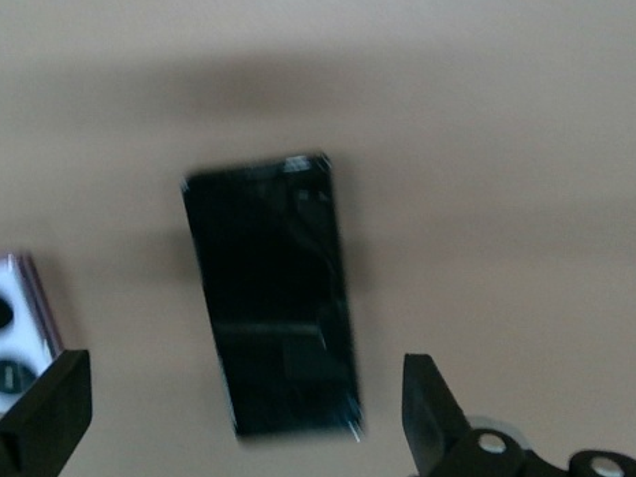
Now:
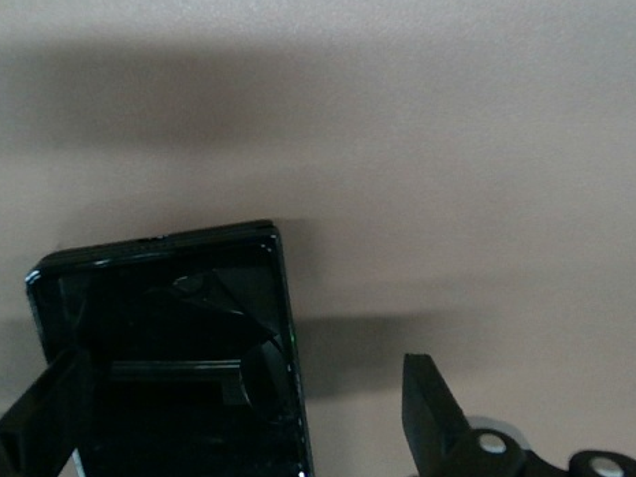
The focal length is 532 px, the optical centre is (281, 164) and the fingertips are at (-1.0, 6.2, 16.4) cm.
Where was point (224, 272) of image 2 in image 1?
[300, 202]
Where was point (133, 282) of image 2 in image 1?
[244, 194]
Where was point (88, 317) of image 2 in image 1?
[217, 223]
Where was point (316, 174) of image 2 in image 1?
[358, 127]
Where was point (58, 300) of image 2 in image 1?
[198, 203]
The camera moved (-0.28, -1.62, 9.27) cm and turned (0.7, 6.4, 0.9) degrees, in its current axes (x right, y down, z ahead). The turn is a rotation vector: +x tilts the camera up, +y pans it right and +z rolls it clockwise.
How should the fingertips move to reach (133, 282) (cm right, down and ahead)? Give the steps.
Same point in image 1: (244, 194)
Lens distortion: small
With the camera's turn undone = (244, 194) rotated by (-0.7, -6.4, -0.9) degrees = (184, 202)
Disparity in y = 202 - 282 = -80 px
Pixels from centre = 202 - 164 = 38 px
Depth = (focal length * move down - pixels from centre * move ahead) / disparity = (532 * (-1.62) - 38 * 9.27) / (-80) = (-861.84 - 352.26) / (-80) = -1214.1 / (-80) = 15.2 cm
Right of the camera = (x - centre x) * depth / focal length = (133 - 281) * 15.2 / 532 = -4.2 cm
Down from the camera = (y - centre y) * depth / focal length = (282 - 164) * 15.2 / 532 = 3.4 cm
From the fingertips = (right, down, depth) - fingertips = (-4.2, 3.4, 15.2) - (-1.0, 6.2, 16.4) = (-3.2, -2.8, -1.2) cm
Between the fingers? no
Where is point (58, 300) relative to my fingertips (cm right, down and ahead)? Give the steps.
Same point in image 1: (198, 203)
Lens distortion: small
With the camera's turn undone = (198, 203) rotated by (-0.7, -6.4, -0.9) degrees = (136, 212)
Disparity in y = 212 - 300 = -88 px
Pixels from centre = 212 - 164 = 48 px
Depth = (focal length * move down - pixels from centre * move ahead) / disparity = (532 * (-1.62) - 48 * 9.27) / (-88) = (-861.84 - 444.96) / (-88) = -1306.8 / (-88) = 14.8 cm
Right of the camera = (x - centre x) * depth / focal length = (58 - 281) * 14.8 / 532 = -6.2 cm
Down from the camera = (y - centre y) * depth / focal length = (300 - 164) * 14.8 / 532 = 3.8 cm
From the fingertips = (right, down, depth) - fingertips = (-6.2, 3.8, 14.8) - (-1.0, 6.2, 16.4) = (-5.2, -2.4, -1.6) cm
Between the fingers? no
